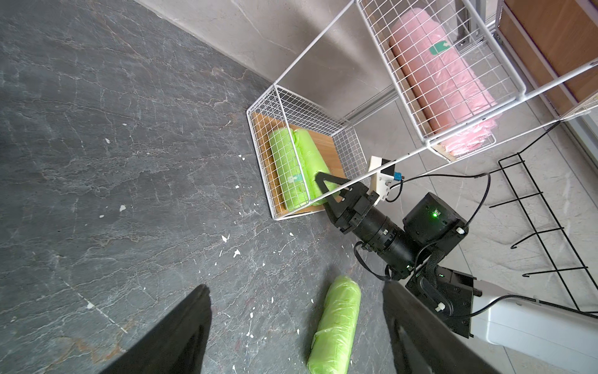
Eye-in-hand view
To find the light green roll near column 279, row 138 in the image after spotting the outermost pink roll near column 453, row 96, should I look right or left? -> left
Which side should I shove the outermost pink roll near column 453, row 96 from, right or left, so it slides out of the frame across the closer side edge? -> left
